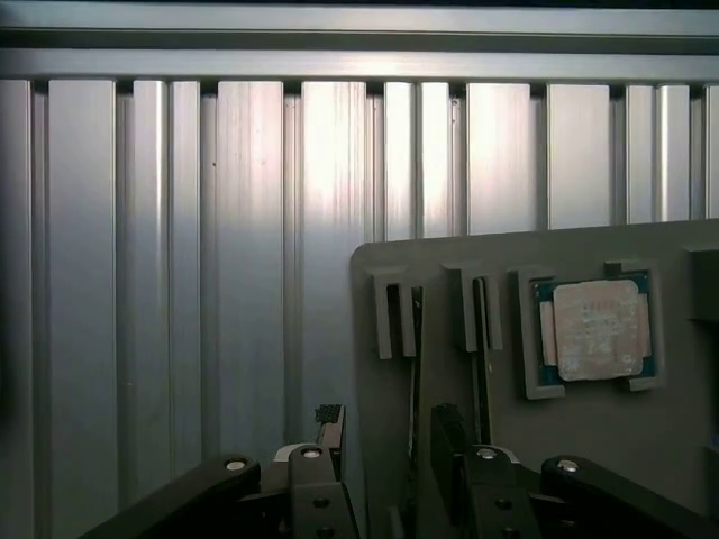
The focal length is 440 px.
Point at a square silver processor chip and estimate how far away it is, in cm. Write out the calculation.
Position in the image: (598, 313)
Edges: (596, 281), (602, 378)
Apparent size = √((602 - 596)² + (378 - 281)²) = 97 px
Actual size ≈ 4.3 cm
Depth = focal length · actual size / apparent size = 440 · 4.3 / 97 = 19.5 cm
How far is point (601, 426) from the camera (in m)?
0.205
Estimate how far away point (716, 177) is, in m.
0.215
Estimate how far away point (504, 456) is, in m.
0.104
